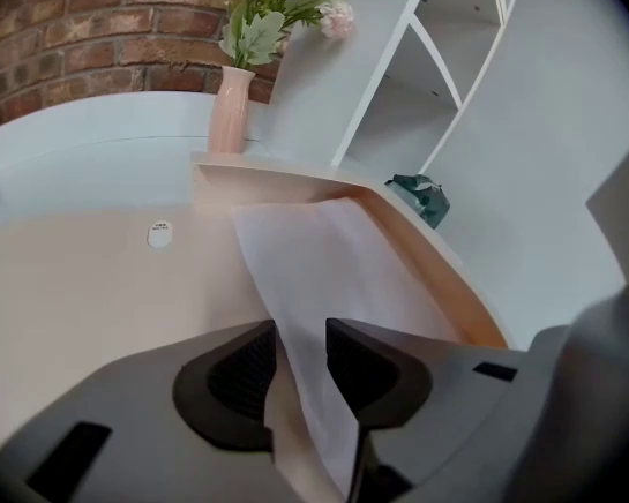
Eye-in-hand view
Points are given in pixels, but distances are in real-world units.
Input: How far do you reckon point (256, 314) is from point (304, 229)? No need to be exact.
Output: My estimate is 9 centimeters.
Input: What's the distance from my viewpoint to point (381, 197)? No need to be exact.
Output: Looks like 18 centimeters.
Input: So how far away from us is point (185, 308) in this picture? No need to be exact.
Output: The camera is 9 centimeters from point (185, 308).
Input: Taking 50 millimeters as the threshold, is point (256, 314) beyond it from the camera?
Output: yes
